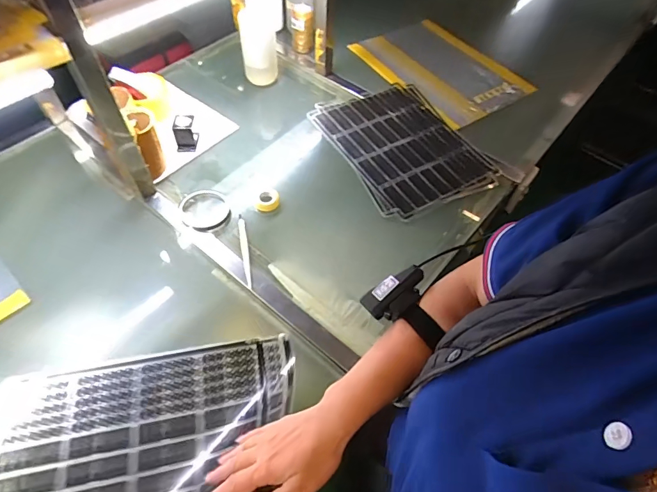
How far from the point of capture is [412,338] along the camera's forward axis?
1.299ft

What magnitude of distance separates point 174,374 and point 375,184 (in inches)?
18.53

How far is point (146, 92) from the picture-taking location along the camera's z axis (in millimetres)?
797

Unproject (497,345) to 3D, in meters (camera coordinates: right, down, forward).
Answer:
(0.103, 0.060, 0.246)

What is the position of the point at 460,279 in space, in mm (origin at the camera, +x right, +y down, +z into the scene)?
(131, 34, 405)

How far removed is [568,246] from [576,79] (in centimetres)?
115.5

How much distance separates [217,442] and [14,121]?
72.4 cm

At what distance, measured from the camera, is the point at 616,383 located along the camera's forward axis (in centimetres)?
19.1

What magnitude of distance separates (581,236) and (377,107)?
2.444 ft

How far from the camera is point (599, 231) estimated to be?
0.226 meters

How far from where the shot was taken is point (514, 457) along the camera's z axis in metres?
0.216

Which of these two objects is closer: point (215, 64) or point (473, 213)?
point (473, 213)

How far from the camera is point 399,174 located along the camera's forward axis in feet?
2.597

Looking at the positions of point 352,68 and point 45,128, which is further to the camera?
point 352,68

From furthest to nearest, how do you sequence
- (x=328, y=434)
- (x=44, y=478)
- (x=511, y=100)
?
(x=511, y=100) > (x=44, y=478) > (x=328, y=434)

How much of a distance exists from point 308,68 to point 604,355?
36.71 inches

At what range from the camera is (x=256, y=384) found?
0.541 metres

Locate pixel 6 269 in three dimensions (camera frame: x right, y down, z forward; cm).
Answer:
(-51.1, 3.8, 64.8)

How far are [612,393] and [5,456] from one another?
62.4 cm

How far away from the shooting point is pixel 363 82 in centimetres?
95.9

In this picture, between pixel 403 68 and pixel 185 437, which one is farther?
pixel 403 68

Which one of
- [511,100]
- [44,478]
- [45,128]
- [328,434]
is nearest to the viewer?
[328,434]

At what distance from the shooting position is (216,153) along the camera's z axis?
31.46 inches
